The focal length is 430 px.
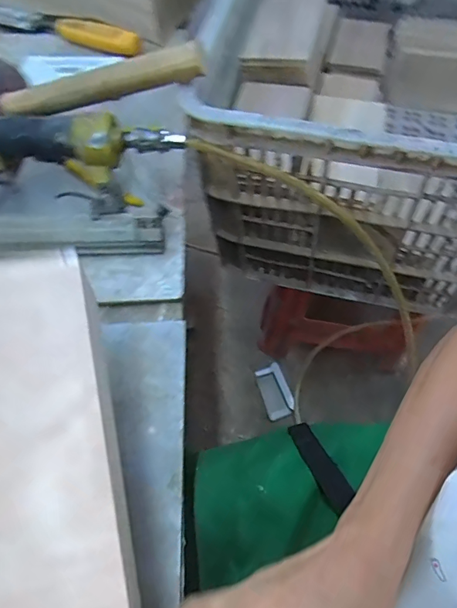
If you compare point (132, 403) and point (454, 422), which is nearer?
point (454, 422)

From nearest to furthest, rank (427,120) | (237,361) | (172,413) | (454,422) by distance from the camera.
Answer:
1. (454,422)
2. (172,413)
3. (427,120)
4. (237,361)

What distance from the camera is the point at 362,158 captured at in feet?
1.387

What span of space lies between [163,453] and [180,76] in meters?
0.361

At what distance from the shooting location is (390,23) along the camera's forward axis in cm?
81.9

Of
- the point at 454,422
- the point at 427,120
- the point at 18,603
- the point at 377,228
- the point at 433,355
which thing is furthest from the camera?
the point at 427,120

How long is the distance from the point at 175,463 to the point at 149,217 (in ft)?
0.803

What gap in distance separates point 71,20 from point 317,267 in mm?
461

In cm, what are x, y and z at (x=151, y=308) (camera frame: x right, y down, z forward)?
(-8.1, 0.6, 47.4)

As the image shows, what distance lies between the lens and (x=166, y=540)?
0.365 m

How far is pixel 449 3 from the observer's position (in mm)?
775

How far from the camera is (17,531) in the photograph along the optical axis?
0.224 meters

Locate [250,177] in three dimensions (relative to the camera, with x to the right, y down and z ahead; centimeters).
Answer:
(2.8, -14.8, 51.8)

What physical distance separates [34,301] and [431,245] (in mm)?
438

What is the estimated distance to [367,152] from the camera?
0.415 meters

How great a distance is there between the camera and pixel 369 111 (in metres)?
0.549

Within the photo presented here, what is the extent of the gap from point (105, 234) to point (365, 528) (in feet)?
1.187

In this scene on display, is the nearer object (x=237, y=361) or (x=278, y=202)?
(x=278, y=202)

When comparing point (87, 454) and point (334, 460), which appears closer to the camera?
point (87, 454)

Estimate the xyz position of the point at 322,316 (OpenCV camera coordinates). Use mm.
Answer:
(208, 27, 934)

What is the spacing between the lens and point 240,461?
487mm

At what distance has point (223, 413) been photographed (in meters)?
1.062

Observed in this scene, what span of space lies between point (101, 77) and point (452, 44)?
0.653m
